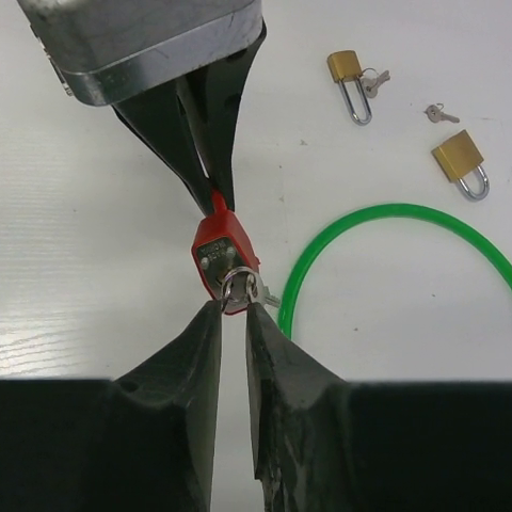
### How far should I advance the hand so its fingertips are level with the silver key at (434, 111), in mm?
Roughly 320 millimeters ahead of the tips.

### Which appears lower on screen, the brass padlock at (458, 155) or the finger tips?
In the picture, the finger tips appear lower than the brass padlock at (458, 155).

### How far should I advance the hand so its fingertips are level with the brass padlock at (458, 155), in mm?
Roughly 270 millimeters ahead of the tips.

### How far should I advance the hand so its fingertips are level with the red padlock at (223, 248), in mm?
Roughly 21 millimeters ahead of the tips.

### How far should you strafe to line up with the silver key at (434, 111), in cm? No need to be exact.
I'd say 21 centimeters to the right.

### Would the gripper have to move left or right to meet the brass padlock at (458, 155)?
I'd say right.

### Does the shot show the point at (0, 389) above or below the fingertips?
In the shot, the point at (0, 389) is below the fingertips.

